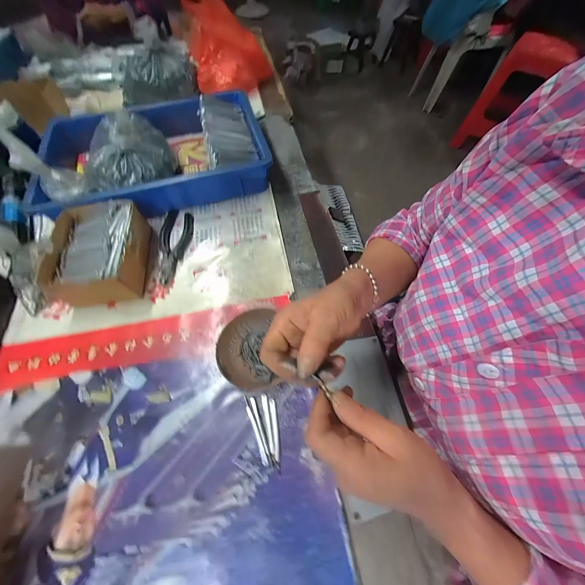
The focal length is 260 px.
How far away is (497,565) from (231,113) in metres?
0.74

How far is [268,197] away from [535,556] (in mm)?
565

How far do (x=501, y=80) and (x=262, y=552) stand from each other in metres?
2.06

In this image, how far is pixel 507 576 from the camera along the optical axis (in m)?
0.19

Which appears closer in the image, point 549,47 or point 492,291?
point 492,291

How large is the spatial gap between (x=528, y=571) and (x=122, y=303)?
54.0cm

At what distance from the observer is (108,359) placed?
381 mm

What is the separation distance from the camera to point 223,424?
0.34 meters

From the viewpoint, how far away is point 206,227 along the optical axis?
49.8 cm

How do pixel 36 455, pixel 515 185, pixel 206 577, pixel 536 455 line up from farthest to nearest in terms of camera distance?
pixel 36 455 > pixel 206 577 > pixel 515 185 > pixel 536 455

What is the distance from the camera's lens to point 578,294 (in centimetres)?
15.9

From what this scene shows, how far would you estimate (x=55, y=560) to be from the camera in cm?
27.8

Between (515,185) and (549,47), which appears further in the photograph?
(549,47)

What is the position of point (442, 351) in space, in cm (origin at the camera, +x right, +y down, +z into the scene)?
(15.1, 5.9, 25.9)

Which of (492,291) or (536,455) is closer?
(536,455)

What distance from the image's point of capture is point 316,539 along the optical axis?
282 mm

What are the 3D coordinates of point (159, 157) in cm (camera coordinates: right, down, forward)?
(-26.5, -26.9, 51.1)

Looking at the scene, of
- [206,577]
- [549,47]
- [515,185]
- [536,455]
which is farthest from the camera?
[549,47]

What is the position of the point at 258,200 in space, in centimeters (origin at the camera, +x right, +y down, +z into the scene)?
(-6.9, -18.7, 52.1)

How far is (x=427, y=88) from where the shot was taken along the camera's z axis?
1945 mm

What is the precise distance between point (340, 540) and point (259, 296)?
32.2 centimetres

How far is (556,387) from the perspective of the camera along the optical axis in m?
0.18

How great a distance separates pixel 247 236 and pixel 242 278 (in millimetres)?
91
